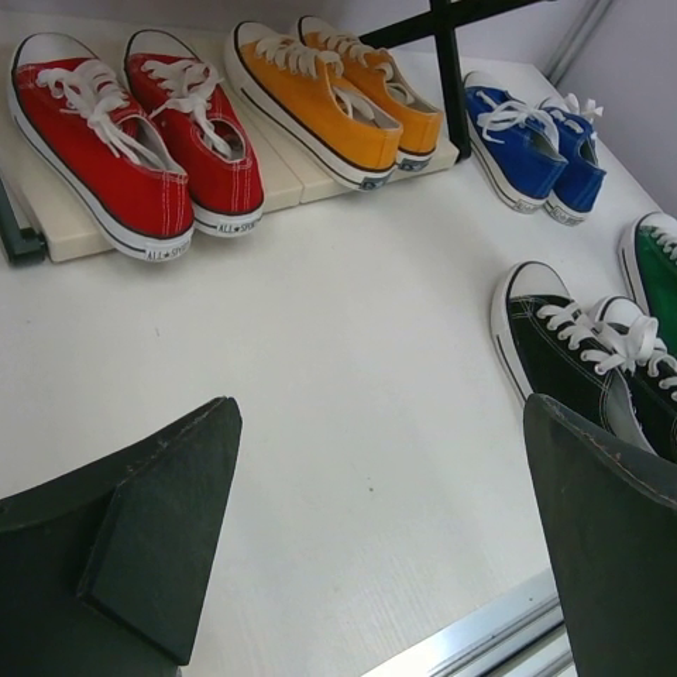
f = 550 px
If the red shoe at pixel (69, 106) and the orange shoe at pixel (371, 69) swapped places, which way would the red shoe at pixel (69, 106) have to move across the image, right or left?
Right
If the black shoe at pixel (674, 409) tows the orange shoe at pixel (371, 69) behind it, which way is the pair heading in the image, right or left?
Right
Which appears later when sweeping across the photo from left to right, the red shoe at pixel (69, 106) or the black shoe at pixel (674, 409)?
The black shoe
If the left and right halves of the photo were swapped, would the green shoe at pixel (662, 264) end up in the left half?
Yes
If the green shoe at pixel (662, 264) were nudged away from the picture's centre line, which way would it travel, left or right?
Right
